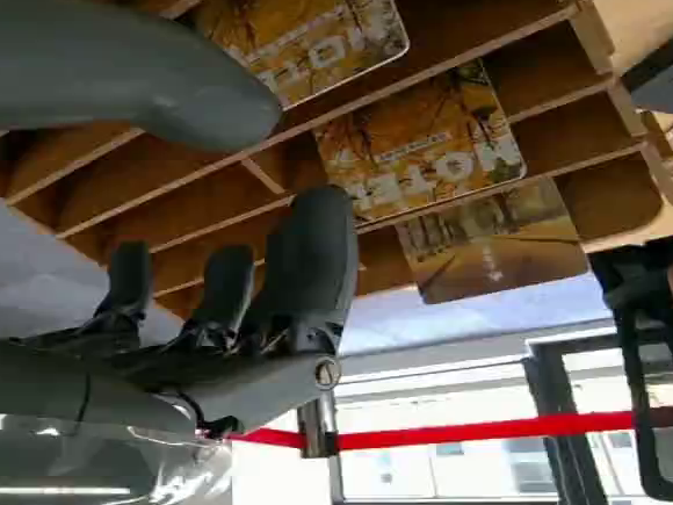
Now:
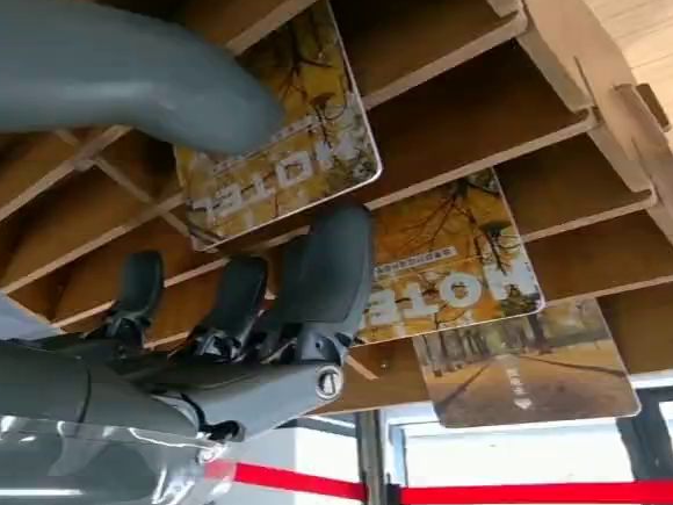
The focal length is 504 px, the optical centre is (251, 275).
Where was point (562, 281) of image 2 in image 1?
[532, 163]
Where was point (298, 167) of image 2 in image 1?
[331, 50]
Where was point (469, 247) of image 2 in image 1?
[461, 130]
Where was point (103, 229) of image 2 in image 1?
[126, 126]
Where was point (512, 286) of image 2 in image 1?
[499, 158]
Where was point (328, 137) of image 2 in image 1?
[359, 21]
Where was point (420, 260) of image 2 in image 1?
[419, 145]
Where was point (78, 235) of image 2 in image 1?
[95, 136]
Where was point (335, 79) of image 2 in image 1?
out of view
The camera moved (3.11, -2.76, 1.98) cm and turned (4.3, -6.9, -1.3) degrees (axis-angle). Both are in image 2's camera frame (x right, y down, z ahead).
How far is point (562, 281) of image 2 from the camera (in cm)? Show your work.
Match in image 1: (532, 163)
Lens distortion: small
With the camera's turn undone = (532, 163) rotated by (-4.3, 6.9, 1.3) degrees = (615, 202)
Parallax in y = 202 − 281 = -79 px
Pixels from centre = 202 − 275 = -73 px
Depth = (focal length × move down − pixels from centre × move ahead) / parallax = (504 × (-2.76) − (-73) × 1.98) / (-79) = (-1391.04 − (-144.54)) / (-79) = -1246.5 / (-79) = 15.8 cm
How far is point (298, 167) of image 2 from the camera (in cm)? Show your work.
Match in image 1: (331, 50)
Lens distortion: small
With the camera's turn undone = (331, 50) rotated by (-4.3, 6.9, 1.3) degrees = (396, 91)
Parallax in x = 396 − 298 = 98 px
Pixels from centre = 396 − 251 = 145 px
Depth = (focal length × move right − pixels from centre × move ahead) / parallax = (504 × 3.11 − 145 × 1.98) / 98 = (1567.44 − 287.1) / 98 = 1280.34 / 98 = 13.1 cm
